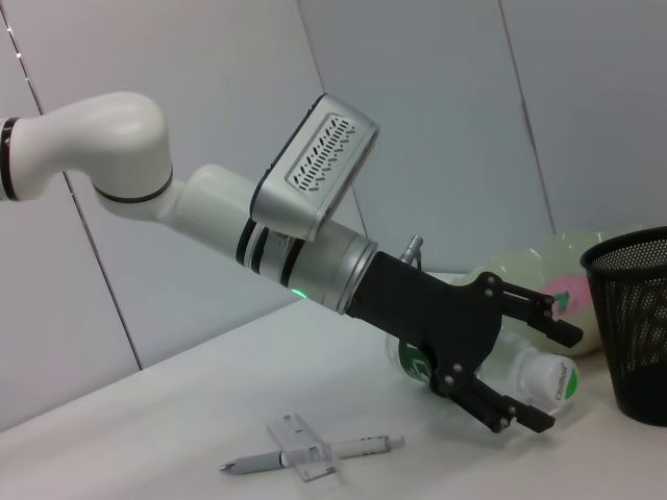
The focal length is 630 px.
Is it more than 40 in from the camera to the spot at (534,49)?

No

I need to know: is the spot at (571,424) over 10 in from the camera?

Yes

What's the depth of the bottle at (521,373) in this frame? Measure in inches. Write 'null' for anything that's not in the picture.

Roughly 16.8 in

